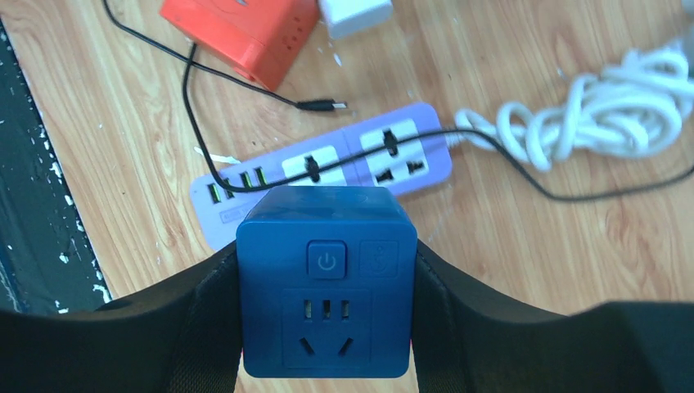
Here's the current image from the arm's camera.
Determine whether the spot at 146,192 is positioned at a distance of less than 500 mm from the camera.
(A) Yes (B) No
A
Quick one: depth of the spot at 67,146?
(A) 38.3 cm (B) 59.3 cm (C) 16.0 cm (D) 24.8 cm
D
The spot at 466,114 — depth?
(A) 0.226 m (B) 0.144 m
A
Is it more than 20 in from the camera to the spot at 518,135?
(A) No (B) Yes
A
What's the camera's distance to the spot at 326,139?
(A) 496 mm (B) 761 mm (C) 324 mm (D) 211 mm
D
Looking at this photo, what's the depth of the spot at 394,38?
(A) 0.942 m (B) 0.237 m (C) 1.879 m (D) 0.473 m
B
